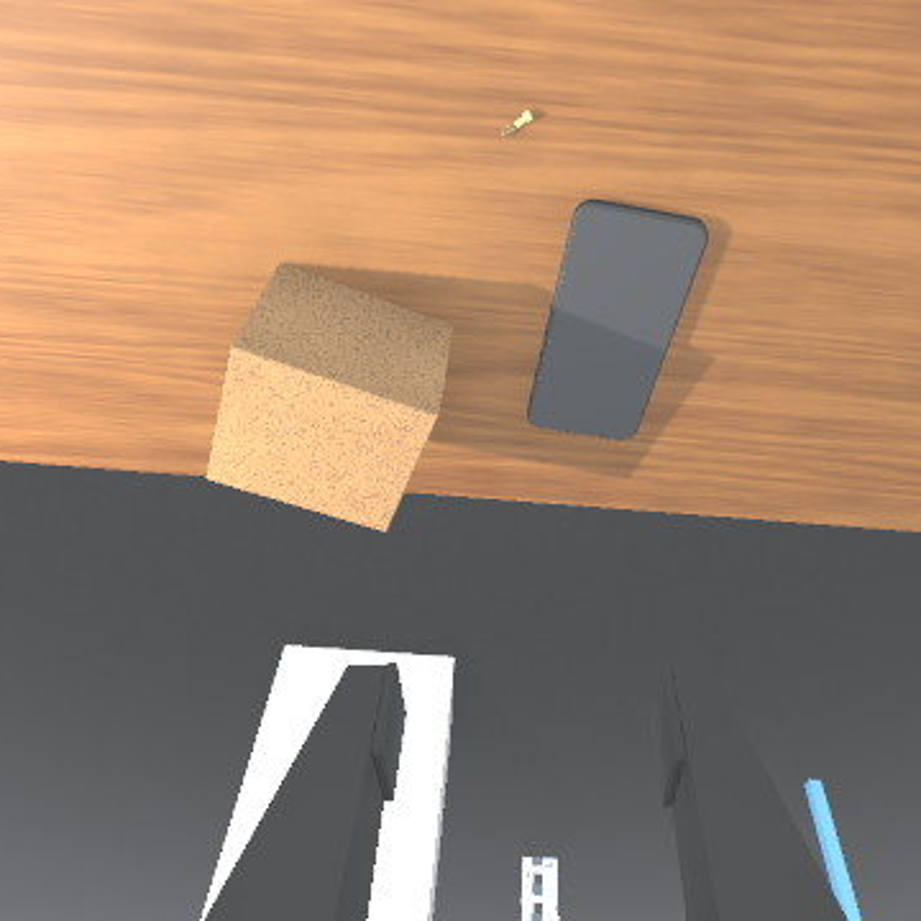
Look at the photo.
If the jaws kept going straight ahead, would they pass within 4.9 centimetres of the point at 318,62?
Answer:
No
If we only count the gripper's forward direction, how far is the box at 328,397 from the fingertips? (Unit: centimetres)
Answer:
That'd be 21.7 centimetres.
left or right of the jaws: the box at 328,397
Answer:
Looks like left.
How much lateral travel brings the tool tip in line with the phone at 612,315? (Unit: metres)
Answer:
For the phone at 612,315: 0.046 metres right.
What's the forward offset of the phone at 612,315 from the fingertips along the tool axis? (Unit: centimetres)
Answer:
Approximately 29.3 centimetres.
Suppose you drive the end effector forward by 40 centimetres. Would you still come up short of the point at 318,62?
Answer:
No
